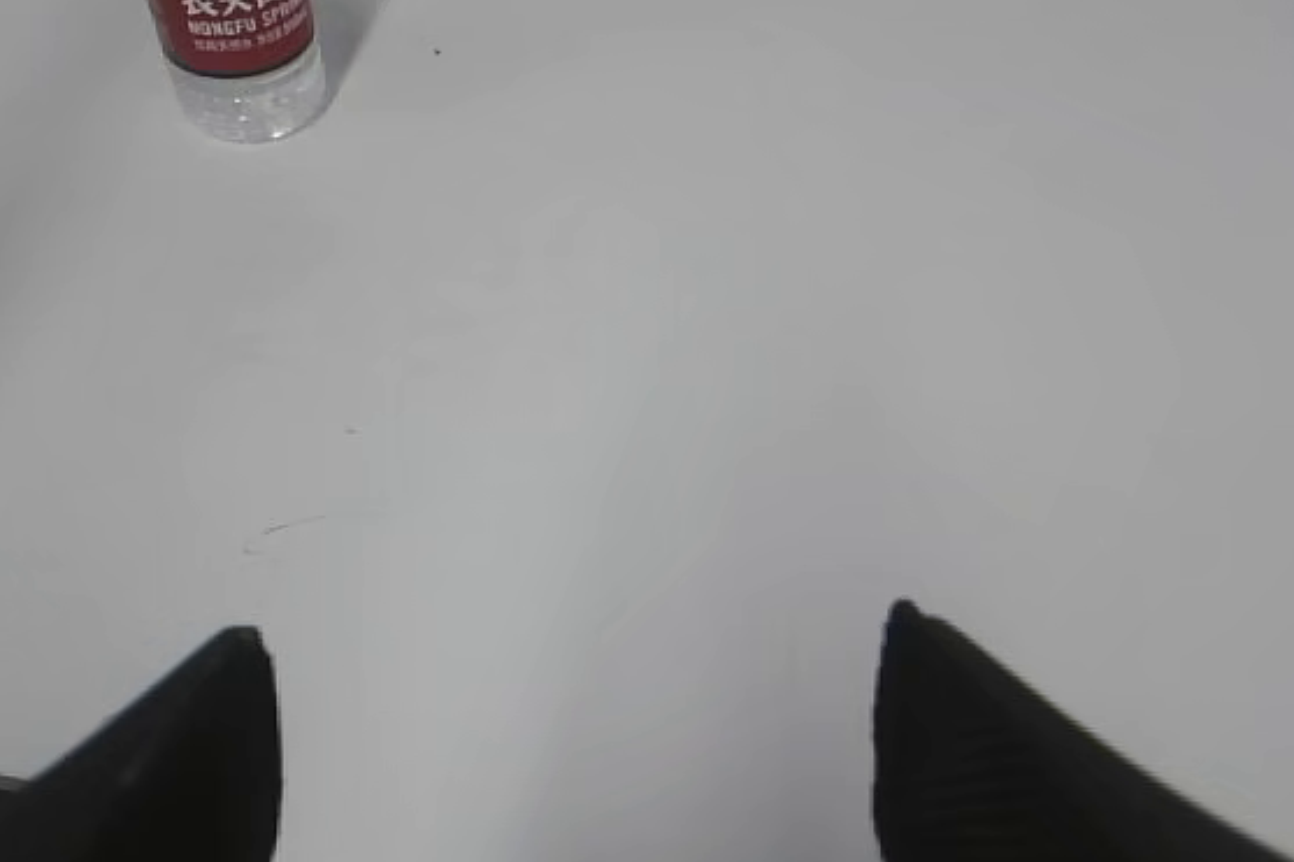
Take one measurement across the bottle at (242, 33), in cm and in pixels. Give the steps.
True size: about 6.3 cm
Opposite edges: (162, 47), (315, 21)
Apparent size = sqrt((315 - 162)^2 + (47 - 21)^2) = 155 px
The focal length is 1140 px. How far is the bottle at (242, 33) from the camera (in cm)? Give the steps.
Distance = focal length * true size / apparent size = 1140 * 6.3 / 155 = 46.3 cm
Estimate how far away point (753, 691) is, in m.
0.35
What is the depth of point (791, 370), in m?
0.43
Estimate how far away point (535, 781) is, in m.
0.34
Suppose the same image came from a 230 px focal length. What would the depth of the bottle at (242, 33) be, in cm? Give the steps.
Distance = focal length * true size / apparent size = 230 * 6.3 / 155 = 9.3 cm
